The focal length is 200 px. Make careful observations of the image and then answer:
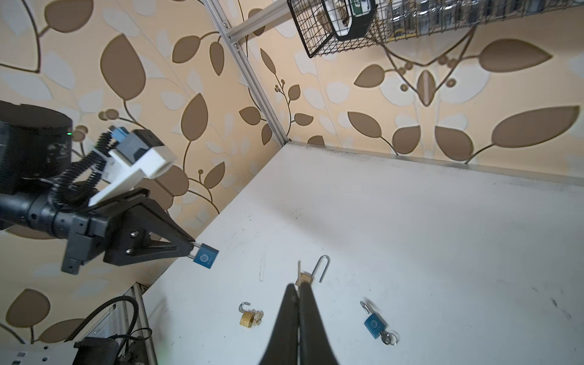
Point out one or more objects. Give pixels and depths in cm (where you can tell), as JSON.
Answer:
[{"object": "blue padlock", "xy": [206, 256], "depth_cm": 26.9}, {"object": "small key", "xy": [299, 270]}]

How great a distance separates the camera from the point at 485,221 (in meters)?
0.38

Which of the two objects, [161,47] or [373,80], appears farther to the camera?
[161,47]

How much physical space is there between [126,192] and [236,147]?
61.1cm

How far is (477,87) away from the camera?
15.24 inches

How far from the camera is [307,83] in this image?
2.133 ft

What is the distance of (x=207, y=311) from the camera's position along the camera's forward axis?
495mm

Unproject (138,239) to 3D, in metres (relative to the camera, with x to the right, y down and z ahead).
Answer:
(-0.191, 0.069, 0.241)

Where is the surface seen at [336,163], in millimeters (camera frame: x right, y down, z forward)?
(122, -45, 677)

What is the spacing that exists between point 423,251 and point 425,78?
331mm

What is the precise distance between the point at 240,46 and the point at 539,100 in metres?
0.80

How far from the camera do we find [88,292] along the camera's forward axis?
1.969 feet

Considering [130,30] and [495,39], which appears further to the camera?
[130,30]

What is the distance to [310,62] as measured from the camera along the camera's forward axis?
1.934ft

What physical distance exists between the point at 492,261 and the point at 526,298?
56 mm

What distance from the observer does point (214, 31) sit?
705 mm

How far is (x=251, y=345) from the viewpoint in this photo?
0.201 feet

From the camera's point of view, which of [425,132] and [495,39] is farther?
[425,132]
